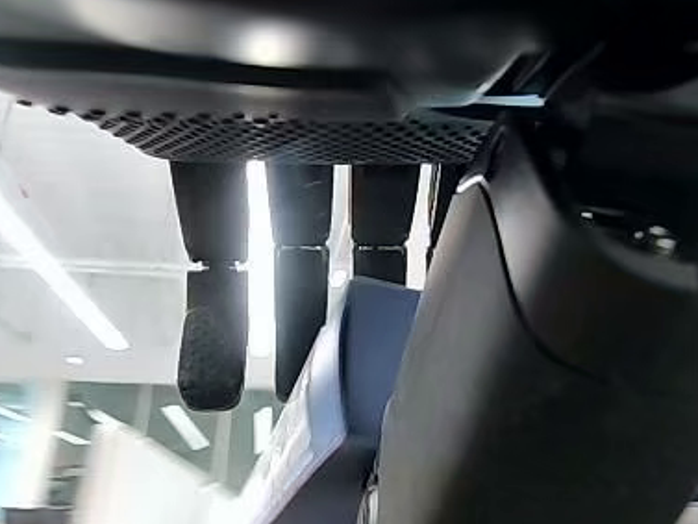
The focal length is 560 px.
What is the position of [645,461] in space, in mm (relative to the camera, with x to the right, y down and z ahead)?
(33, 22, 62)

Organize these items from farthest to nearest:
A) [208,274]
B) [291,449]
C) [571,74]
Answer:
[208,274]
[291,449]
[571,74]

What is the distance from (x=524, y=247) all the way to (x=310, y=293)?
0.333 feet

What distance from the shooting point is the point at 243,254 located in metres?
0.150

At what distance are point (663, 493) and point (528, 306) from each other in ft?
0.095

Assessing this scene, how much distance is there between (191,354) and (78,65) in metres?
0.105

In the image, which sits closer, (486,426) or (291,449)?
(486,426)

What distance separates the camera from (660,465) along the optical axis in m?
0.062

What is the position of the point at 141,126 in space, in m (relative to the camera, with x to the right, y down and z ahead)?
(-0.030, -0.019, 0.080)

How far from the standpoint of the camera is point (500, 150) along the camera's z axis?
0.202 ft

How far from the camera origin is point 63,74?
6.1 cm

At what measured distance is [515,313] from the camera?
2.32 inches

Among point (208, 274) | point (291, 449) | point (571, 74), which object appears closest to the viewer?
point (571, 74)

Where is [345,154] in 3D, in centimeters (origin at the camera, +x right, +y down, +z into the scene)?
(-0.1, -1.9, 9.7)

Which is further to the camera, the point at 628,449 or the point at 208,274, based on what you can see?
the point at 208,274

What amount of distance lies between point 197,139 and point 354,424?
51mm

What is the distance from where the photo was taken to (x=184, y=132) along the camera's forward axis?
0.276ft

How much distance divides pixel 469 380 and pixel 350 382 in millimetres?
33

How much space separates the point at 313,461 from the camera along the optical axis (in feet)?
0.311

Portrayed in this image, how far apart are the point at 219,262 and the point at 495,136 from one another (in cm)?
9.8

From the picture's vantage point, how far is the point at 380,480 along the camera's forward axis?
0.274 feet

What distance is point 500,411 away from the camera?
63 millimetres

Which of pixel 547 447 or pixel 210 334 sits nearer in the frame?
pixel 547 447
